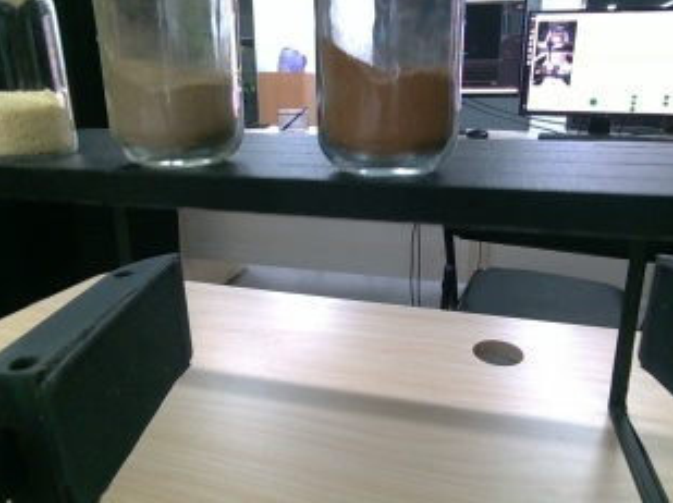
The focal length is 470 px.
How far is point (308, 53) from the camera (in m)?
4.487
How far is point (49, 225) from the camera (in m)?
1.473
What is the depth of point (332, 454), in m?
0.341
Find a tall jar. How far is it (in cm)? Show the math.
Position in the image: (390, 20)
Opposite edges: (319, 78), (458, 78)
Span in the image = 458 - 319 = 139 px
Real span: about 5.3 cm
Distance from the camera = focal length * real span / span in the image = 470 * 5.3 / 139 = 17.9 cm
